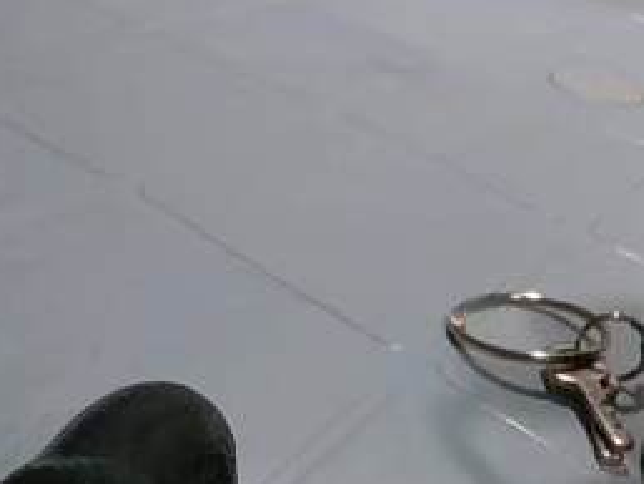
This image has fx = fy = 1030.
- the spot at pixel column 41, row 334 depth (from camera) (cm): 24
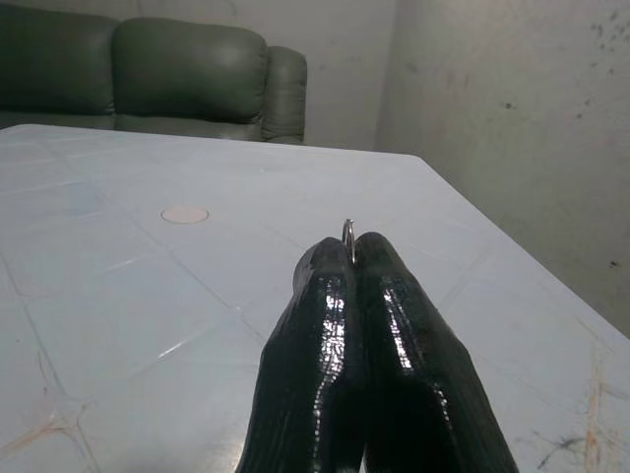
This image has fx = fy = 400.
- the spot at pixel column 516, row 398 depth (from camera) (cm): 24
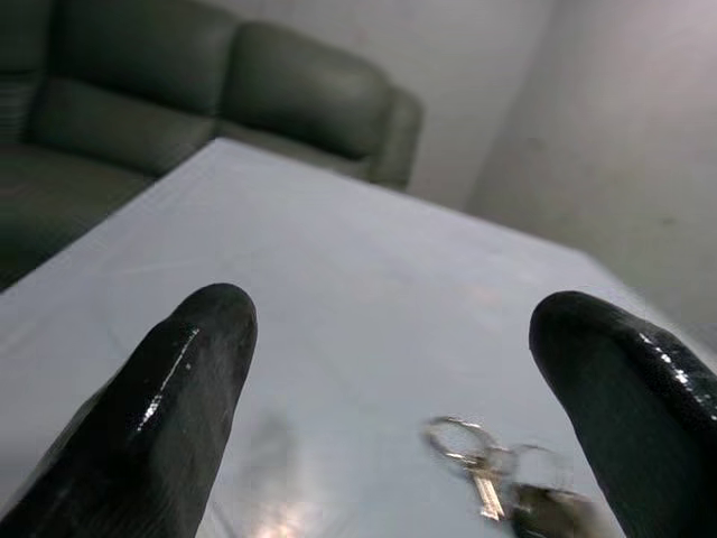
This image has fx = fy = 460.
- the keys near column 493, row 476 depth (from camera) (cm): 25
